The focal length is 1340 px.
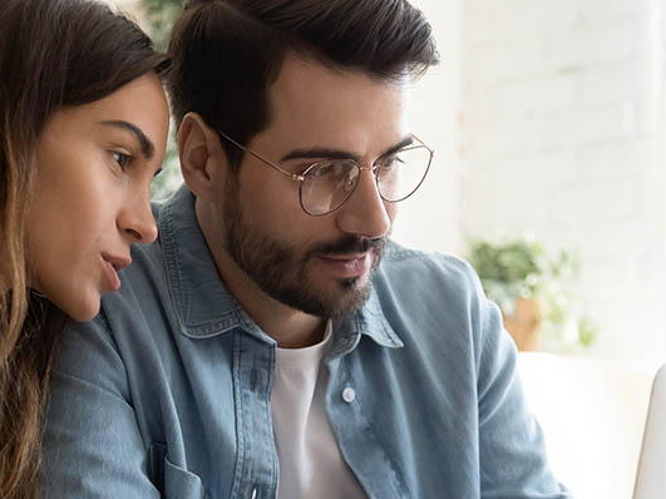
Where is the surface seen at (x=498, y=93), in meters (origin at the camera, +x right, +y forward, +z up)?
(0.43, 3.54, 0.41)

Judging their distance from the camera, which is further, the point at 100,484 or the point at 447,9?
the point at 447,9

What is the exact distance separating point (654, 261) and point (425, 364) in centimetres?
179

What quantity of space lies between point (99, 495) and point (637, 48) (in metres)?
2.36

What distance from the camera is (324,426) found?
1464 millimetres

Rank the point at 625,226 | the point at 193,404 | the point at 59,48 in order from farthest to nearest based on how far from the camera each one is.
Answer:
the point at 625,226
the point at 193,404
the point at 59,48

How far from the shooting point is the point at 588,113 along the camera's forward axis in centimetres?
333

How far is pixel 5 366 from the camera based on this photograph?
1.24 m

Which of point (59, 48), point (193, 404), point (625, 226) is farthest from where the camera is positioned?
point (625, 226)

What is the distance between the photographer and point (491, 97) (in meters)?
3.56

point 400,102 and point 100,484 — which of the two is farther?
point 400,102

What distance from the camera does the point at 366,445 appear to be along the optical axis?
144 centimetres

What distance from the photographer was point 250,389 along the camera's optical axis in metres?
1.41

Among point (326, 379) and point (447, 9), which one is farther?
point (447, 9)

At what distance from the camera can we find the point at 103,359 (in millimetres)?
1296

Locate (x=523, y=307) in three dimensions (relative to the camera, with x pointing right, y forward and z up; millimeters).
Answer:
(404, 2891, -124)

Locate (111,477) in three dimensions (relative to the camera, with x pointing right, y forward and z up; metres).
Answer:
(-0.20, 1.22, -0.21)

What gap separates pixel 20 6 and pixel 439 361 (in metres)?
0.62

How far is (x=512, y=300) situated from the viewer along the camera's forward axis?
2.90 m

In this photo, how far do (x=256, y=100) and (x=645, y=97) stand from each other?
6.39 ft

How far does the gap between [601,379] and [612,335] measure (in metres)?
1.03

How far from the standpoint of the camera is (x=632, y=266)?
322cm

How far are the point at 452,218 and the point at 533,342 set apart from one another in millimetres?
752
